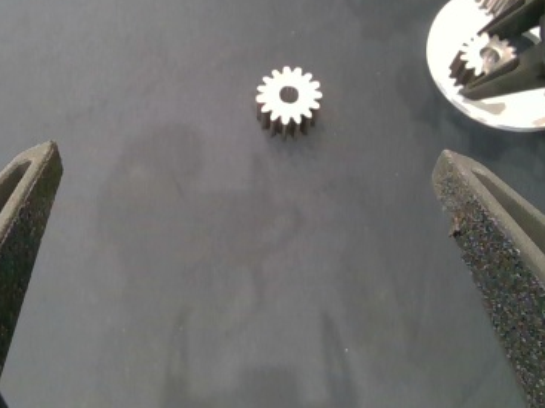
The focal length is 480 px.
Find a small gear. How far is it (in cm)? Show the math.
Pixel: (288, 92)
Edges: (288, 67), (288, 134)
Size in pixels = 134 - 67 = 67 px
Real size ≈ 5.4 cm
Distance = focal length * real size / size in pixels = 480 * 5.4 / 67 = 38.7 cm
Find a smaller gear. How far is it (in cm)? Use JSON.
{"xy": [486, 51], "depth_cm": 38.2}
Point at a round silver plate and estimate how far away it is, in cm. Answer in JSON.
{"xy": [532, 110], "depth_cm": 38.6}
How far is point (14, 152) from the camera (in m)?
0.408
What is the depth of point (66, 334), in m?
0.356
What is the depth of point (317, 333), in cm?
34.6
